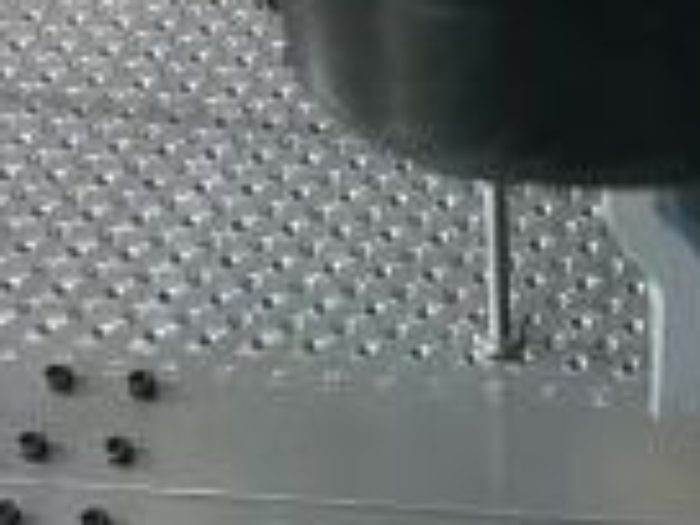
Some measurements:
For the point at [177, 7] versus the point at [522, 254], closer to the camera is the point at [522, 254].
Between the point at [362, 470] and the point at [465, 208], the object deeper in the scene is the point at [465, 208].
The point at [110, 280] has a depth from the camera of 63 cm.
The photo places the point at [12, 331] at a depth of 62 cm.
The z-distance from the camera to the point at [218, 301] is 62 cm.
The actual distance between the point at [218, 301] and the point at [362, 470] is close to 10 cm.
